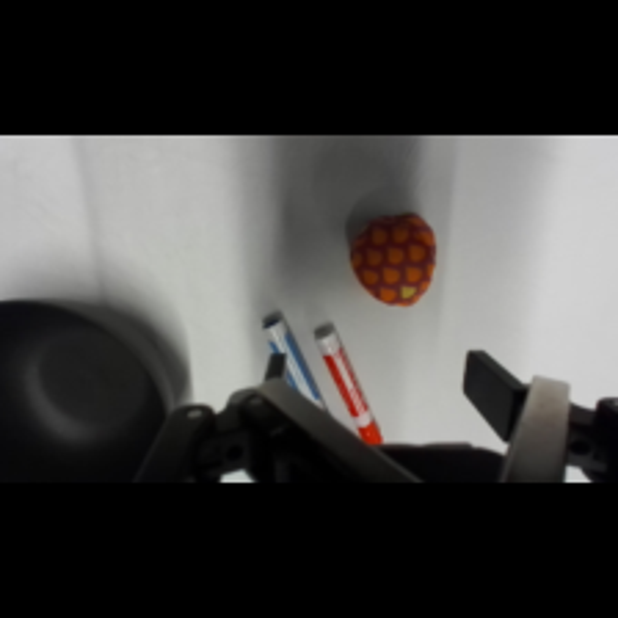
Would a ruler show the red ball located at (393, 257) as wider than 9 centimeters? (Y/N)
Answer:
N
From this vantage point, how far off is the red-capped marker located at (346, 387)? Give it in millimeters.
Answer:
Its depth is about 284 millimeters.
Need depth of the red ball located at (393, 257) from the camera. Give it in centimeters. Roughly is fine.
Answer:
About 22 centimeters.
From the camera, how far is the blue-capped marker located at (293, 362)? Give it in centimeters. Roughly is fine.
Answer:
The camera is 28 centimeters from the blue-capped marker located at (293, 362).
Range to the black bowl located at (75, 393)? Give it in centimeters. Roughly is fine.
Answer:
Around 29 centimeters.
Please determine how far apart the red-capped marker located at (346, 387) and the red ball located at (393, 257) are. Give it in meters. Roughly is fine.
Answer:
~0.12 meters
